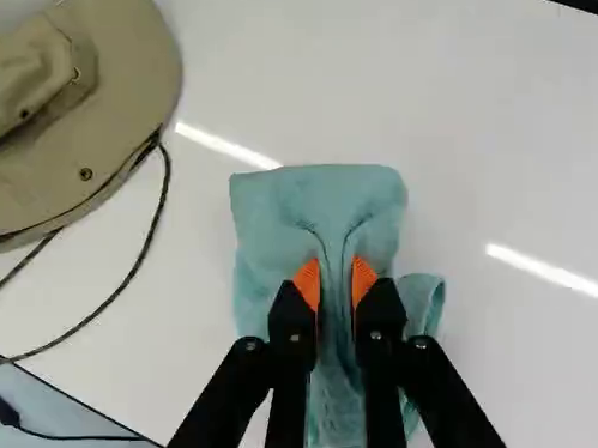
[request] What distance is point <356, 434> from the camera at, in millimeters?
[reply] Point <356, 434> sits about 137 mm away.
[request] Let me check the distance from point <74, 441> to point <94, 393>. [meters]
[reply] Just about 1.010 m.
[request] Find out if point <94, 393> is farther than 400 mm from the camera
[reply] no
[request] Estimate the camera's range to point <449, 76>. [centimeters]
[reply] It's 30.0 cm away.
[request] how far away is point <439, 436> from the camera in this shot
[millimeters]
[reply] Roughly 98 mm from the viewpoint.
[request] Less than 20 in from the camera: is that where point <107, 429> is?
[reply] no
